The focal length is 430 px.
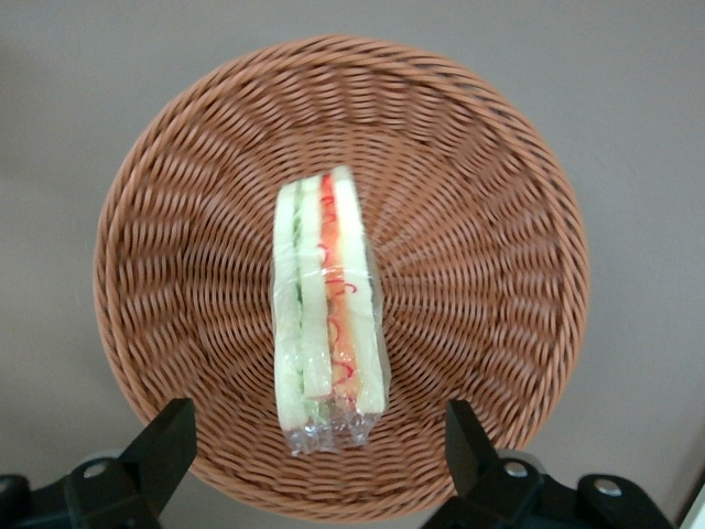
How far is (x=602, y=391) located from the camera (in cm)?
31.7

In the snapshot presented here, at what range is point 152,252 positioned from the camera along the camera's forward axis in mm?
273

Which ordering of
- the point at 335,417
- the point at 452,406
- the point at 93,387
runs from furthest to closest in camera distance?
the point at 93,387, the point at 335,417, the point at 452,406

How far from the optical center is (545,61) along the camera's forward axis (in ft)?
0.92

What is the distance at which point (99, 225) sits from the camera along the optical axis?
249 mm

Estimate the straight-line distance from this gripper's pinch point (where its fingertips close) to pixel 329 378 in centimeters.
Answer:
2.3

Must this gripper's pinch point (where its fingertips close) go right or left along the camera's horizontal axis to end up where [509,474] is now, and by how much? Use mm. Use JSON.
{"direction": "right", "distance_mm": 49}

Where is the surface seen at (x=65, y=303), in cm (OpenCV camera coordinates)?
(-21.3, 2.4, 31.1)

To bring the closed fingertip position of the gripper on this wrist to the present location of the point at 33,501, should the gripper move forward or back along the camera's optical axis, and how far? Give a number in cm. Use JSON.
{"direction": "back", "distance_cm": 6.3}

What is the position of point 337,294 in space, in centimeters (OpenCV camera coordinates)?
(-0.9, 1.2, 20.6)

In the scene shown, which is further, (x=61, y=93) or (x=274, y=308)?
(x=61, y=93)

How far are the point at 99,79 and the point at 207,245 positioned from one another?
132mm

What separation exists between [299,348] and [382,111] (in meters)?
0.16

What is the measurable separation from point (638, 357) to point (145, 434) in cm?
33.0

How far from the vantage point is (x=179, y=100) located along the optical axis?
235mm

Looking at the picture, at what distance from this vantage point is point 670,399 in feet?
1.04

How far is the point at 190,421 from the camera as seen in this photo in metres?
0.14

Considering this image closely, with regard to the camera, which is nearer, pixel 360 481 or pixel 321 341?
pixel 321 341

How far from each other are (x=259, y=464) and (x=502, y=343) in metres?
0.18

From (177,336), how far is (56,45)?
21.0 centimetres

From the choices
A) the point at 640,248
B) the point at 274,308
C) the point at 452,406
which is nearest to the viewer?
the point at 452,406

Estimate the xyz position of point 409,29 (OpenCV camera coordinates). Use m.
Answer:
(0.035, -0.159, 0.280)

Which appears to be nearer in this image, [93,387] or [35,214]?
[35,214]

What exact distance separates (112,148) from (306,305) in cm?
19.7

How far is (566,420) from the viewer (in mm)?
321

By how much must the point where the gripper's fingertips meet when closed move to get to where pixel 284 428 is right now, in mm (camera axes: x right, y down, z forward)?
(-18, 15, 19)

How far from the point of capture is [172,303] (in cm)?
29.1
